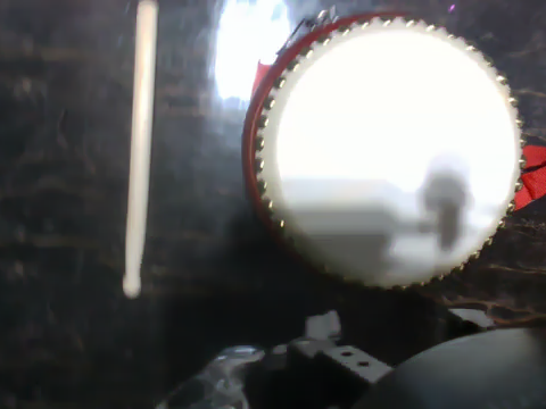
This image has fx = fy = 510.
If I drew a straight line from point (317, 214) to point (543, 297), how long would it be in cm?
26.7
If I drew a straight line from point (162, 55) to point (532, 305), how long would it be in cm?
37.5
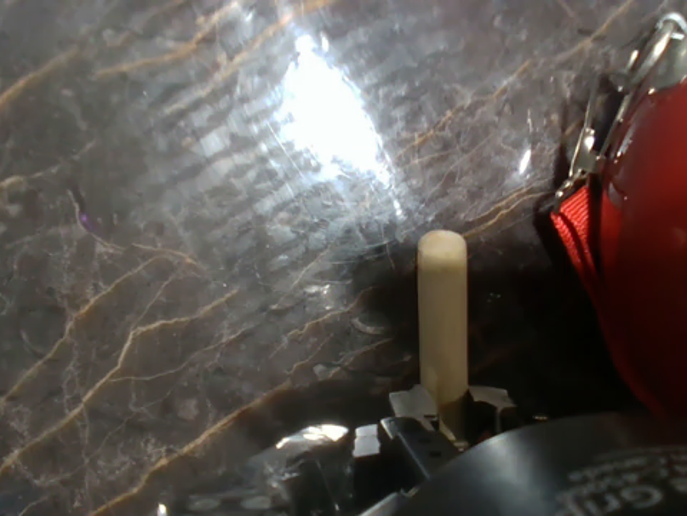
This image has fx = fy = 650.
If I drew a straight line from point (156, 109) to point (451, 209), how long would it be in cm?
11.6
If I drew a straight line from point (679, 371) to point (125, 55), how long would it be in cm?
21.0
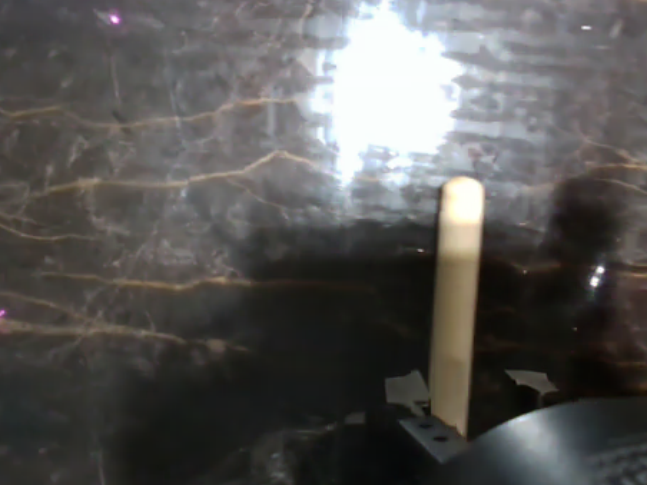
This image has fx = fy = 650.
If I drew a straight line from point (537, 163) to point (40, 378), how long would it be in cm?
20.3
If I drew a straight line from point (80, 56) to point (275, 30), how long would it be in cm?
7.0
